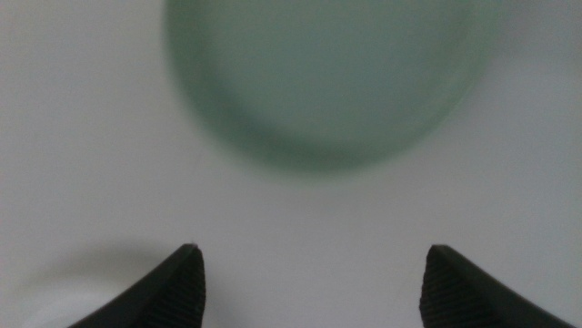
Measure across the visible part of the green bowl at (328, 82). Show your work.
Actual size ≈ 17.0 cm
Opposite edges: (179, 86), (470, 86)
Size in pixels = 470 − 179 = 291 px
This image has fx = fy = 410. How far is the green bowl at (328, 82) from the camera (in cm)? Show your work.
Depth = focal length × actual size ÷ size in pixels = 410 × 17.0 ÷ 291 = 24.0 cm
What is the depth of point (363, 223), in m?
0.23
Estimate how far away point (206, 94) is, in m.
0.25
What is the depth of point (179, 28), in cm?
26.0
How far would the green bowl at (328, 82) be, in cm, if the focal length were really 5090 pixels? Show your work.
Depth = focal length × actual size ÷ size in pixels = 5090 × 17.0 ÷ 291 = 297.4 cm
